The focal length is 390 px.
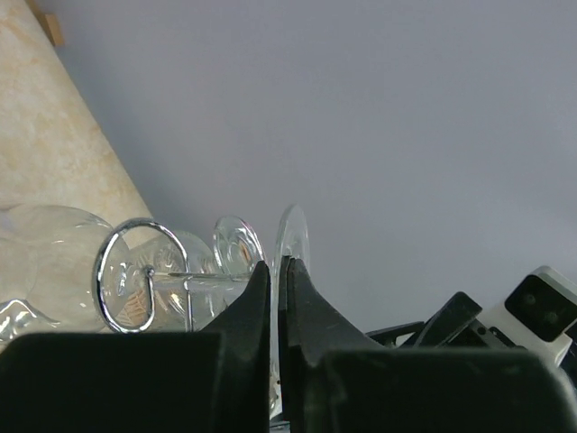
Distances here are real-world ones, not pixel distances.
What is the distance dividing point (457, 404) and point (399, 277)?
33.44 inches

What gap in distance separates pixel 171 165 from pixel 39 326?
1.346ft

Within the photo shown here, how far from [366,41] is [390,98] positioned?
0.336ft

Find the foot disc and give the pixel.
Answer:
[291,233]

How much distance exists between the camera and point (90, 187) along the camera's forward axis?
0.620m

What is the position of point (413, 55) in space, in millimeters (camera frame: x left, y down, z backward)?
(-203, -262, -635)

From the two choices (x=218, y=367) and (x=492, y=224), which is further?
(x=492, y=224)

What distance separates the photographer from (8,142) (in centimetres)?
49.9

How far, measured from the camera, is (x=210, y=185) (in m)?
0.795

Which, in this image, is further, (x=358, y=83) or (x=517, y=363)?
(x=358, y=83)

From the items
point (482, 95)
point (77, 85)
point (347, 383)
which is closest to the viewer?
point (347, 383)

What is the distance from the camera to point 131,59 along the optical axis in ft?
2.286

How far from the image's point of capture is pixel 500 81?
0.635m

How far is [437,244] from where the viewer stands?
79.0 cm

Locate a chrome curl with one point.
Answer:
(100,275)

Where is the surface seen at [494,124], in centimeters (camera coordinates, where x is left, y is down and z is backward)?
(-35.2, -15.8, -66.7)

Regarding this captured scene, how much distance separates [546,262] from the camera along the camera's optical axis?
778 mm

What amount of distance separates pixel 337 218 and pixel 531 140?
1.206 ft

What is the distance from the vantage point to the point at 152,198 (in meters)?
0.824
